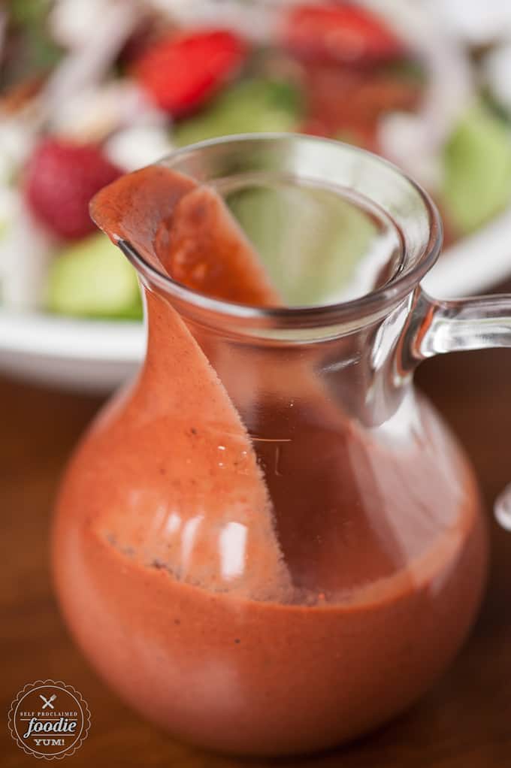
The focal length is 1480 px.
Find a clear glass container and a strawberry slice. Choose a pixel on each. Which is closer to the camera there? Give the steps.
Clear glass container: at (279, 466), depth ≈ 22.1 cm
Strawberry slice: at (190, 68), depth ≈ 39.9 cm
Depths: 22.1 < 39.9
Closer to the camera: clear glass container
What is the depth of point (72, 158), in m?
0.34
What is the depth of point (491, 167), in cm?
37.9
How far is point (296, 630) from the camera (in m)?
0.22
